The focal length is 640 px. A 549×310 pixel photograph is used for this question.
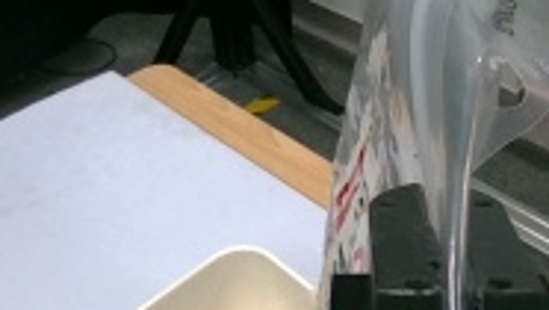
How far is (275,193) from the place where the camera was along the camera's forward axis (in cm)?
55.7

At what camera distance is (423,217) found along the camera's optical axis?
0.340 feet

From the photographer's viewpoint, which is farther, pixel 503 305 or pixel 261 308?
pixel 261 308

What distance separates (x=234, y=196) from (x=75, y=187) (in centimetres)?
14.0

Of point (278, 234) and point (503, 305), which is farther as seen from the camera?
point (278, 234)

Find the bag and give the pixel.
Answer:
(456, 33)

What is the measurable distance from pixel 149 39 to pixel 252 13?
1.247 feet

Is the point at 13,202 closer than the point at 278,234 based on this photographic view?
No

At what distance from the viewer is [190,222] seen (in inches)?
21.30

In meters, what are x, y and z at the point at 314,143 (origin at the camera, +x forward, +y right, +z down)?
(1.542, 0.100, -0.027)

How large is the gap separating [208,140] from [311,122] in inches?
39.42

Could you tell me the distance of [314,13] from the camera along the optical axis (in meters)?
1.89

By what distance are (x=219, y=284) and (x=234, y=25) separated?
54.29 inches

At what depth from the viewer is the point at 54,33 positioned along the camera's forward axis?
5.640ft

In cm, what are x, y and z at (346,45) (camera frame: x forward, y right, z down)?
(183.7, 21.2, -30.9)

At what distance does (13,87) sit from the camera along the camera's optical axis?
172.2 centimetres

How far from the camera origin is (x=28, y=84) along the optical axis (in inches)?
70.47

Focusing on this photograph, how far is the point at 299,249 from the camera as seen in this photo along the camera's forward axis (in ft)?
1.66
